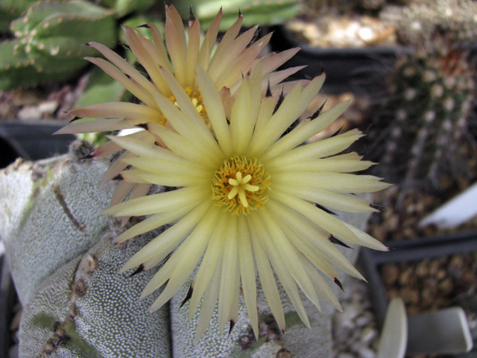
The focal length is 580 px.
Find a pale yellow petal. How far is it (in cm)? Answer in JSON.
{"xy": [229, 271], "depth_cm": 12.3}
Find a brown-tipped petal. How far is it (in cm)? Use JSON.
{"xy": [117, 111], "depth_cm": 12.2}
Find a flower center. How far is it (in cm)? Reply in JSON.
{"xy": [241, 185], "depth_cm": 13.2}
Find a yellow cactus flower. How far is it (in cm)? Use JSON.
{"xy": [244, 199], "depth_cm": 12.8}
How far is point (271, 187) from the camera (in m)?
0.14
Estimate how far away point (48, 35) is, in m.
0.21
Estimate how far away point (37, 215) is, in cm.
15.9
